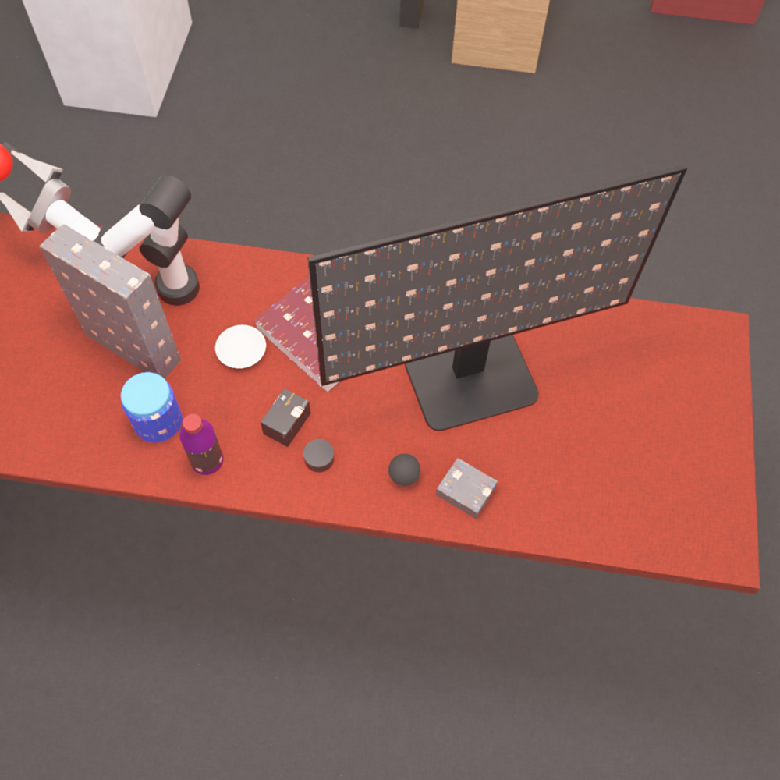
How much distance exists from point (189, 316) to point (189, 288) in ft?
0.17

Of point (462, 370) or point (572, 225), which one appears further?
point (462, 370)

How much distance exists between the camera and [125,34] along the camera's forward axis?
273.5 centimetres

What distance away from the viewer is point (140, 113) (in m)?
3.02

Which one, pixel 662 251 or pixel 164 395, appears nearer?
pixel 164 395

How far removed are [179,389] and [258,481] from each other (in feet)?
0.80

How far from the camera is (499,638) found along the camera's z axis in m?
2.22

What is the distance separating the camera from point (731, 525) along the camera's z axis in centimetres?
156.7

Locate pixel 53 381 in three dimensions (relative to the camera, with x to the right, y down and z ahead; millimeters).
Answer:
(-626, -15, 1680)

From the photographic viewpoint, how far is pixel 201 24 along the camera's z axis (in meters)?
3.25

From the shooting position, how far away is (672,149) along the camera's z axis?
9.846ft

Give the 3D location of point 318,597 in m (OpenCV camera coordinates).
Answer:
(-0.179, 0.519, 2.265)

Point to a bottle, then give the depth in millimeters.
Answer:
(200, 444), 1499 millimeters

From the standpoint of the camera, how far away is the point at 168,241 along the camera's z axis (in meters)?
1.61

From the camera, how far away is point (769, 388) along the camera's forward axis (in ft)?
8.44

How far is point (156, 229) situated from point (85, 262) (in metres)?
0.15

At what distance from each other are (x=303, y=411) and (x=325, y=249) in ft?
4.14

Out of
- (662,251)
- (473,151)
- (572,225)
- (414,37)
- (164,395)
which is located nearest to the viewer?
(572,225)

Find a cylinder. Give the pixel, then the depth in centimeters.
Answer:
[318,455], 158.9 centimeters
